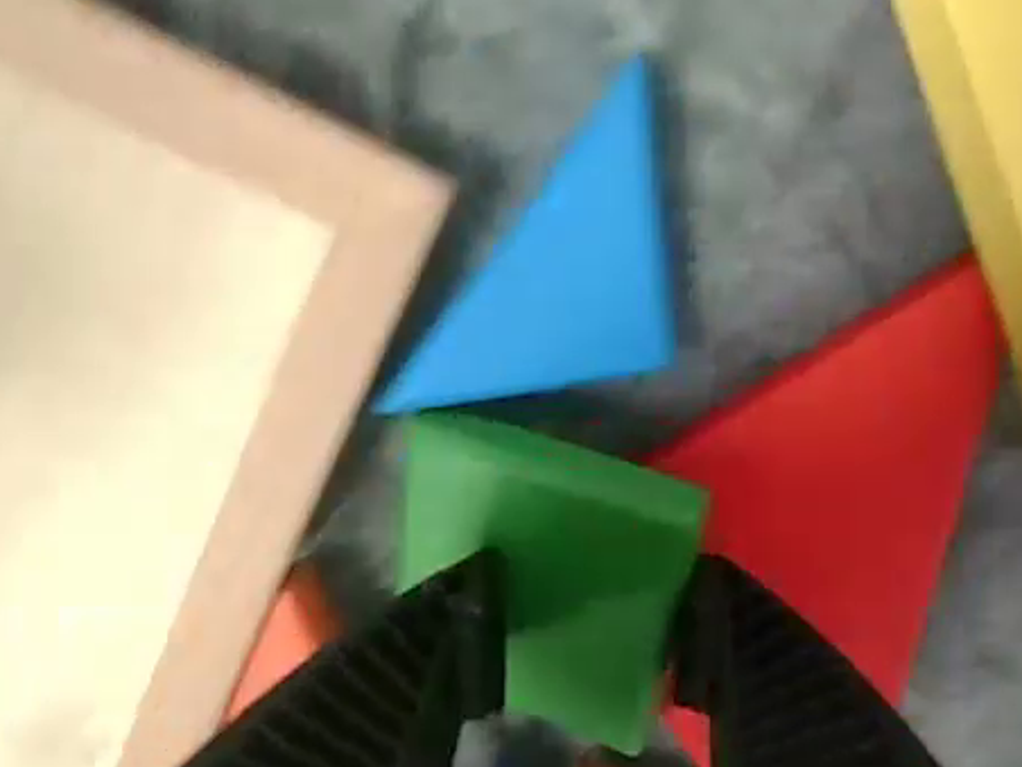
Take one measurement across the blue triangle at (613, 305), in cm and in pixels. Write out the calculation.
Physical size ≈ 2.3 cm
Opposite edges: (505, 229), (675, 349)
Size in pixels = √((675 − 505)² + (349 − 229)²) = 208 px
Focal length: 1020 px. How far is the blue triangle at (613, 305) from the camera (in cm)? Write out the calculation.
Distance from the camera = focal length × physical size ÷ size in pixels = 1020 × 2.3 ÷ 208 = 11.3 cm
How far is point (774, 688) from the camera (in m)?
0.10
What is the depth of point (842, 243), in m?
0.12
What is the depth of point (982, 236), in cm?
10.9
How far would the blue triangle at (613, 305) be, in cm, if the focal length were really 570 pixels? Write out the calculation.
Distance from the camera = focal length × physical size ÷ size in pixels = 570 × 2.3 ÷ 208 = 6.3 cm
